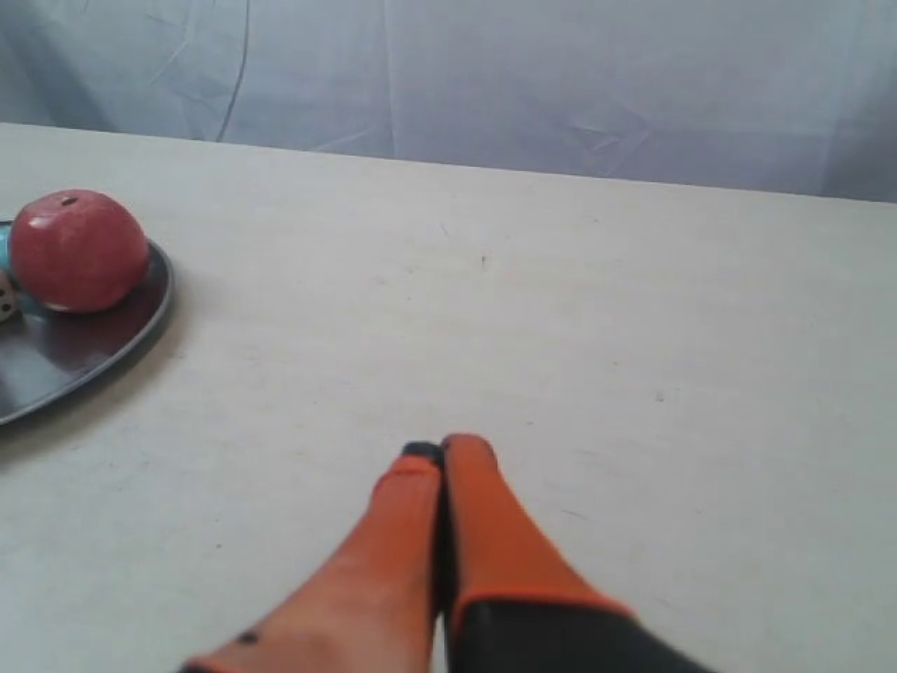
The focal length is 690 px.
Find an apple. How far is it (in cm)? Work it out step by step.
Position in the image: (79, 251)
Edges: (78, 189), (78, 311)
Size in the image = 311 − 189 = 122 px
Physical size ≈ 8.0 cm
Distance from the camera = focal length × physical size / size in the image = 690 × 8.0 / 122 = 45.2 cm
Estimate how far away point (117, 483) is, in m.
0.35
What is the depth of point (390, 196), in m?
0.63
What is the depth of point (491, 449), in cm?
36.2
